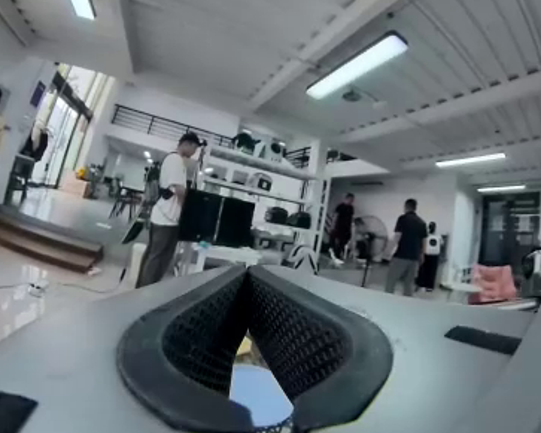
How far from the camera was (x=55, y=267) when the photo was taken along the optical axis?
1.886m

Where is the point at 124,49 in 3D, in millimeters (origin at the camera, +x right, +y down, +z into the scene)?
(-1723, -1890, 1818)

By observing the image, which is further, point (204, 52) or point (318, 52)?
point (204, 52)

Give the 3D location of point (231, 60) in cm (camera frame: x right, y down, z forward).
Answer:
(-43.4, -184.2, 221.0)

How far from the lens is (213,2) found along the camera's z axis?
1330 mm

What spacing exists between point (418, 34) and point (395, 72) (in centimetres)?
58.5

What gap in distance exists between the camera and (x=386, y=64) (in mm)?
1881

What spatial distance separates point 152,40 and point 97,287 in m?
2.845

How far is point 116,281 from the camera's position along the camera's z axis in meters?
2.218

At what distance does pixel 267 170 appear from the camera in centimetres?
346.7

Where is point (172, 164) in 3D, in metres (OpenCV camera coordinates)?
(-0.890, -0.447, 1.877)

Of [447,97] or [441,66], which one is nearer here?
[441,66]

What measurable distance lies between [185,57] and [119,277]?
111.37 inches

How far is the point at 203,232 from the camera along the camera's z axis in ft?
6.526

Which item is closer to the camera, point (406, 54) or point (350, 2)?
point (350, 2)

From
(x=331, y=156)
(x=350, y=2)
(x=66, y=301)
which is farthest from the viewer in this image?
(x=331, y=156)

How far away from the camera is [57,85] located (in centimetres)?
287.3

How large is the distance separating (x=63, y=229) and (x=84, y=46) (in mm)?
2652

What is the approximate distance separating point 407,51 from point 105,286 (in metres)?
3.826

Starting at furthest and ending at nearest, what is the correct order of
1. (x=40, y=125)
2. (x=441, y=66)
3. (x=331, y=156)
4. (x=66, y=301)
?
(x=331, y=156), (x=40, y=125), (x=441, y=66), (x=66, y=301)

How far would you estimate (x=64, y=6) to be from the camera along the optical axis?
114.7 cm

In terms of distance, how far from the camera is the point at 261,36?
5.783 feet

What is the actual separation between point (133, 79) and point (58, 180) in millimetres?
4443
